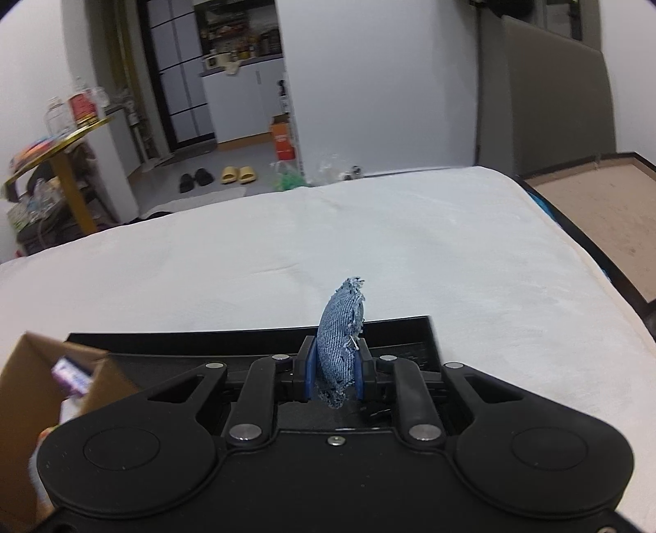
i need the depth for the black tray located at 402,328
Use a full sentence.
The photo places the black tray located at 402,328 at a depth of 0.245 m.
is point 388,515 closer than 0.02 m to the camera
(yes/no)
No.
Can you measure point 149,117 to the black tray located at 402,328? Use a full sentence.
From point 149,117 to the black tray located at 402,328 it is 3.492 m.
Check which of point 149,117 and point 480,403 is farther from the camera. Use a full sentence.
Checking point 149,117 against point 480,403, the farther from the camera turns out to be point 149,117.
